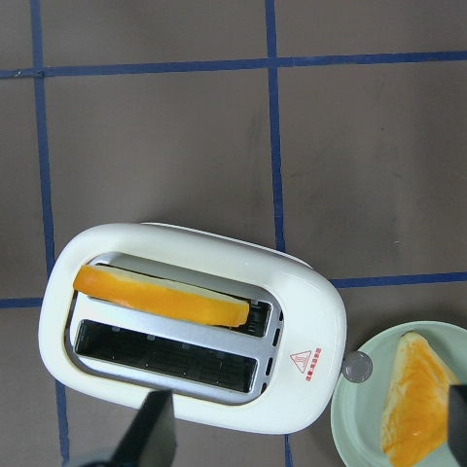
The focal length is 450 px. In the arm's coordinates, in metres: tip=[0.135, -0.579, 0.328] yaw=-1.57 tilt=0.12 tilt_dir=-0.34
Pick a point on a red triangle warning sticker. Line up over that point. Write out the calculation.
Red triangle warning sticker: pixel (302, 359)
Where the gripper would land: (282, 314)
Offset right in the image: about 0.013 m
Offset up in the image: about -0.032 m
Image right, in the arm's axes = (cos(yaw), sin(yaw)) = (cos(-1.57), sin(-1.57)) = (0.001, -1.000)
Image up, in the arm's axes = (-sin(yaw), cos(yaw)) = (1.000, 0.001)
Move = offset right * image right + offset up * image up = 0.013 * (0.001, -1.000) + (-0.032) * (1.000, 0.001) = (-0.032, -0.013) m
New position = tip + move = (0.135, -0.579) + (-0.032, -0.013) = (0.103, -0.592) m
Length of the move = sqrt((-0.032)^2 + (-0.013)^2) = 0.035 m
Lined up before moving (within 0.02 m)? 0.035 >= 0.02, so no
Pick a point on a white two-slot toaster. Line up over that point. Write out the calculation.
White two-slot toaster: pixel (260, 377)
Where the gripper would land: (282, 314)
Offset right in the image: about -0.017 m
Offset up in the image: about -0.046 m
Image right, in the arm's axes = (cos(yaw), sin(yaw)) = (cos(-1.57), sin(-1.57)) = (0.001, -1.000)
Image up, in the arm's axes = (-sin(yaw), cos(yaw)) = (1.000, 0.001)
Move = offset right * image right + offset up * image up = -0.017 * (0.001, -1.000) + (-0.046) * (1.000, 0.001) = (-0.046, 0.017) m
New position = tip + move = (0.135, -0.579) + (-0.046, 0.017) = (0.089, -0.562) m
Length of the move = sqrt((-0.046)^2 + 0.017^2) = 0.049 m
Lined up before moving (within 0.02 m)? 0.049 >= 0.02, so no
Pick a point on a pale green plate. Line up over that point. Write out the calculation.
Pale green plate: pixel (357, 404)
Where the gripper would land: (282, 314)
Offset right in the image: about 0.089 m
Offset up in the image: about -0.130 m
Image right, in the arm's axes = (cos(yaw), sin(yaw)) = (cos(-1.57), sin(-1.57)) = (0.001, -1.000)
Image up, in the arm's axes = (-sin(yaw), cos(yaw)) = (1.000, 0.001)
Move = offset right * image right + offset up * image up = 0.089 * (0.001, -1.000) + (-0.130) * (1.000, 0.001) = (-0.130, -0.089) m
New position = tip + move = (0.135, -0.579) + (-0.130, -0.089) = (0.005, -0.668) m
Length of the move = sqrt((-0.130)^2 + (-0.089)^2) = 0.158 m
Lined up before moving (within 0.02 m)? 0.158 >= 0.02, so no
